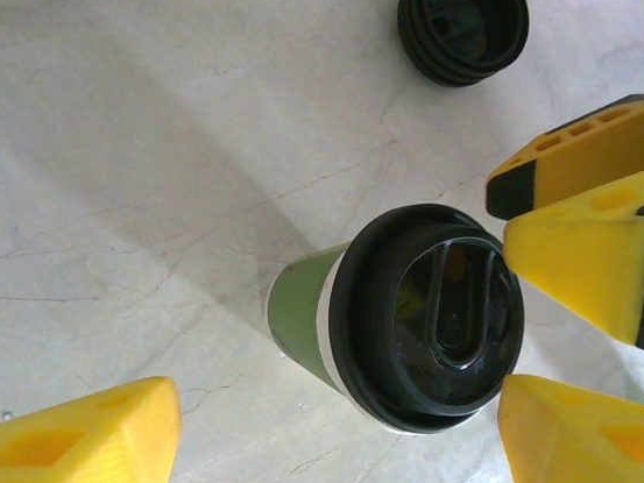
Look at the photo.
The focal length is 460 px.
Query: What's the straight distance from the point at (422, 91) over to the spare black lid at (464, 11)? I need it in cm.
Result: Roughly 6.2 centimetres.
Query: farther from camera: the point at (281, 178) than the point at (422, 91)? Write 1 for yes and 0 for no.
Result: 0
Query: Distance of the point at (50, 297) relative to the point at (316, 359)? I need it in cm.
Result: Roughly 13.5 centimetres.
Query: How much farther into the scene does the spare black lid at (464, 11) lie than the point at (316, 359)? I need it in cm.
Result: Roughly 12.7 centimetres.
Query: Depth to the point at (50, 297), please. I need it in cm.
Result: Roughly 22.4 centimetres.
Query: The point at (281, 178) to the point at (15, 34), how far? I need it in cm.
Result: Roughly 15.2 centimetres.
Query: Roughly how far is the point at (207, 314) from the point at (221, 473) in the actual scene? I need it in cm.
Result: Roughly 8.7 centimetres.
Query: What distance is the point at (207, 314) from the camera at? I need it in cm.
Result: Roughly 25.7 centimetres.
